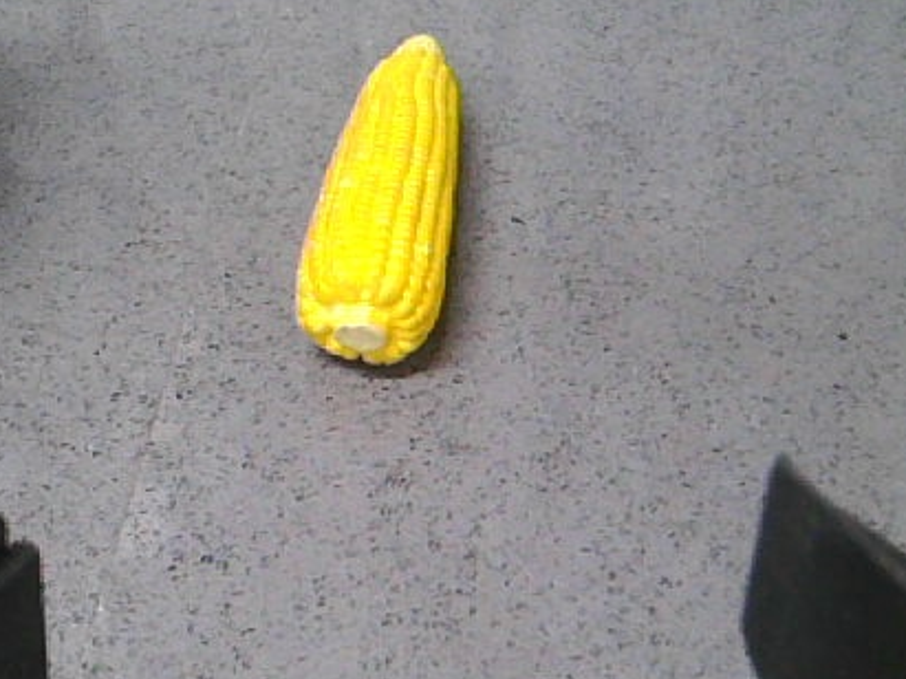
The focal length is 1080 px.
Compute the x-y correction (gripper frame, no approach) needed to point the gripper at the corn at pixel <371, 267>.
0.4cm left, then 5.0cm down
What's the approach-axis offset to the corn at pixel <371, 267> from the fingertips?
24.0cm
